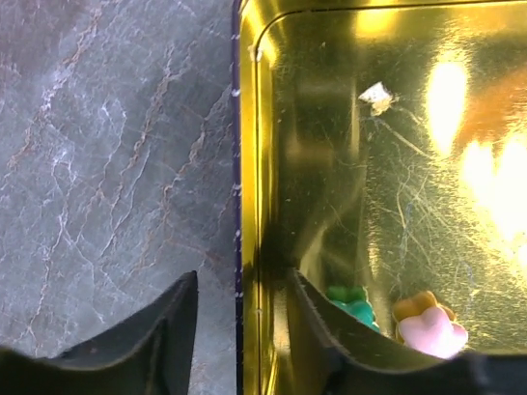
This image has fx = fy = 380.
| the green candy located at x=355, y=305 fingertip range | 0.05 m. |
